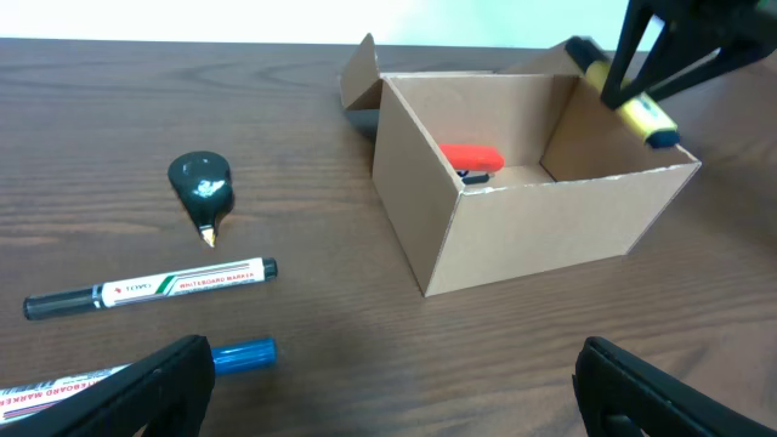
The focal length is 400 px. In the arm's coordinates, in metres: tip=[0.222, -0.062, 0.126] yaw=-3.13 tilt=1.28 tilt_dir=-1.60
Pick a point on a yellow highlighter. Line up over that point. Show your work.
Yellow highlighter: pixel (640, 111)
Going straight down, the gripper lands: below the image
Gap right in the image ~ 0.179 m
Gap up in the image ~ 0.208 m
Image right, in the arm's axes = (cos(yaw), sin(yaw)) = (cos(-3.13), sin(-3.13)) = (-1.000, -0.012)
Image up, in the arm's axes = (-sin(yaw), cos(yaw)) = (0.012, -1.000)
Move = gap right * image right + gap up * image up = 0.179 * (-1.000, -0.012) + 0.208 * (0.012, -1.000) = (-0.177, -0.210) m
Target = tip + move = (0.222, -0.062) + (-0.177, -0.210) = (0.045, -0.272) m
Length of the move = sqrt((-0.177)**2 + (-0.210)**2) = 0.275 m
Already lined up (within 0.02 m)? 0.275 >= 0.02, so no
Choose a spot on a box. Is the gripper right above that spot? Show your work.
Box: pixel (565, 210)
Going straight down, the gripper lands: below the image
Gap right in the image ~ 0.121 m
Gap up in the image ~ 0.142 m
Image right, in the arm's axes = (cos(yaw), sin(yaw)) = (cos(-3.13), sin(-3.13)) = (-1.000, -0.012)
Image up, in the arm's axes = (-sin(yaw), cos(yaw)) = (0.012, -1.000)
Move = gap right * image right + gap up * image up = 0.121 * (-1.000, -0.012) + 0.142 * (0.012, -1.000) = (-0.119, -0.143) m
Target = tip + move = (0.222, -0.062) + (-0.119, -0.143) = (0.103, -0.205) m
Length of the move = sqrt((-0.119)**2 + (-0.143)**2) = 0.186 m
Lined up (within 0.02 m)? 0.186 >= 0.02, so no
